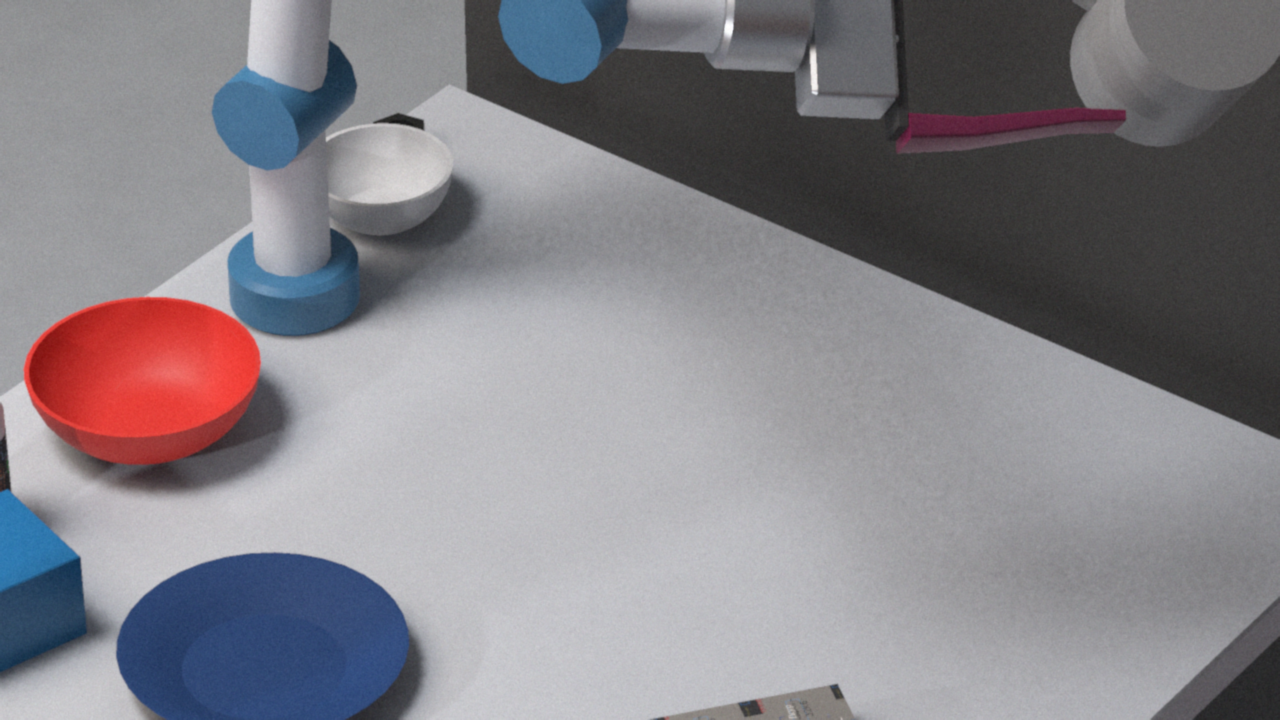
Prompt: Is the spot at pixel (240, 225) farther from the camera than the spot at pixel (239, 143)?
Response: Yes

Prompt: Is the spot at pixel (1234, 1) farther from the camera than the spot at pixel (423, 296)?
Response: No

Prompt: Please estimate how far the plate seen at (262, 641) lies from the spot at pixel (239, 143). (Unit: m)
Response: 0.33

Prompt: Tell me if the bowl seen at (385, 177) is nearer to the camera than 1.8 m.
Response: No

